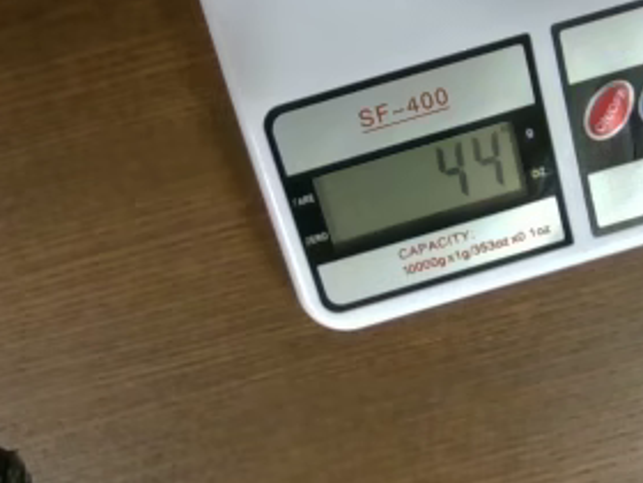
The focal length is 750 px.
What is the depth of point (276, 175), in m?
0.187
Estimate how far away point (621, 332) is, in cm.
22.0
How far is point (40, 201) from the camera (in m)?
0.205
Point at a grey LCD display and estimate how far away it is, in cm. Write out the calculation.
Pixel: (455, 173)
Endpoints: (321, 211), (518, 155)
Span in the image = sqrt((518 - 321)^2 + (211 - 155)^2) = 205 px
Actual span ≈ 5.2 cm
Depth = focal length * actual span / span in the image = 750 * 5.2 / 205 = 19.0 cm
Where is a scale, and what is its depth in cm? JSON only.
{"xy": [522, 10], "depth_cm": 18.1}
